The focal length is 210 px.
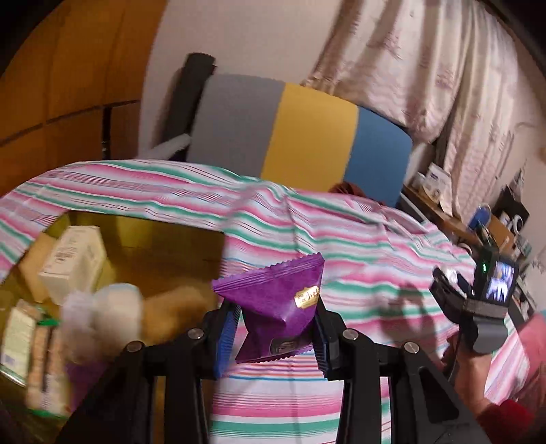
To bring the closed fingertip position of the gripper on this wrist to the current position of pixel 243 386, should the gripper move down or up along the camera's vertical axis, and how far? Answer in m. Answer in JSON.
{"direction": "down", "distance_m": 0.098}

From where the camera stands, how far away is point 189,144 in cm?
87.1

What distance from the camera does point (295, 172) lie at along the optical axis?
0.925 meters

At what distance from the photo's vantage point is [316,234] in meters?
0.405

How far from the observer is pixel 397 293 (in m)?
0.311

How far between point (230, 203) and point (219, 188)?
0.067 metres

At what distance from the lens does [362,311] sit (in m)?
0.259

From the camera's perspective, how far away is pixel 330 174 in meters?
0.928

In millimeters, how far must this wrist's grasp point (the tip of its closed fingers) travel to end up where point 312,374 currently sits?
119

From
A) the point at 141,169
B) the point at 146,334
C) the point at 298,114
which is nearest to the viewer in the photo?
the point at 146,334

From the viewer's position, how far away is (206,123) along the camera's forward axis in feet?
2.736

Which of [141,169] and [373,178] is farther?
[373,178]

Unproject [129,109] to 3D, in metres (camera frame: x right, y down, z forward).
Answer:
(-0.829, -0.759, 0.839)

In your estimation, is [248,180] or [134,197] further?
[248,180]

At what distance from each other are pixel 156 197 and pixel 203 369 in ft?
1.245

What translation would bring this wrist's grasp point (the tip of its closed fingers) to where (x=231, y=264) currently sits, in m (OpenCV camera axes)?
(-0.053, -0.001, 0.143)

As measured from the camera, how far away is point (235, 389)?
5.90 inches

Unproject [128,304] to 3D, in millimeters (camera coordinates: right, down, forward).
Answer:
(-128, 58, 149)

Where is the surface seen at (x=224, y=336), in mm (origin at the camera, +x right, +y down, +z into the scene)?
(-19, 40, 78)

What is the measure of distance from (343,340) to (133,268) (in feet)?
0.847

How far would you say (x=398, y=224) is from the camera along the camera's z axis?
1.762 ft

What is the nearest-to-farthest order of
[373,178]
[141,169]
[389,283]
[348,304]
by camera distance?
1. [348,304]
2. [389,283]
3. [141,169]
4. [373,178]

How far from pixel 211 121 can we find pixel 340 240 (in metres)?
0.812

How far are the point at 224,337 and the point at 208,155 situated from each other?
3.160 feet

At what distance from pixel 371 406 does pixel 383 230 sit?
1.631 ft

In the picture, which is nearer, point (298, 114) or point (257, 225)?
point (257, 225)

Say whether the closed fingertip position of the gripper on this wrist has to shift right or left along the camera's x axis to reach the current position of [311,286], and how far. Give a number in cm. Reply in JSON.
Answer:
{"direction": "right", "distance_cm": 1.8}
